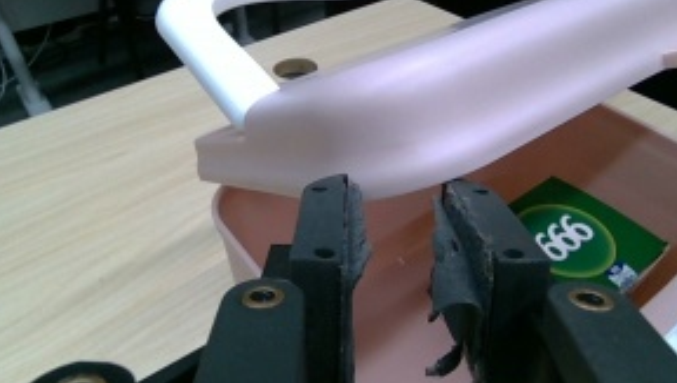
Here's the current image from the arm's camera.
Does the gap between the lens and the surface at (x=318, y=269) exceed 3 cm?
yes

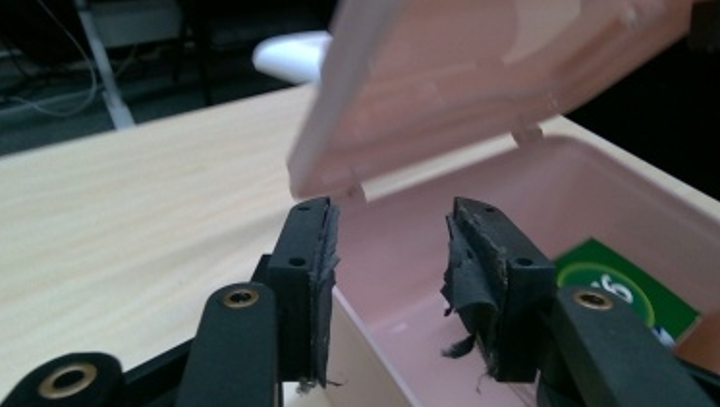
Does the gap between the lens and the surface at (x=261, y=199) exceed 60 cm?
no

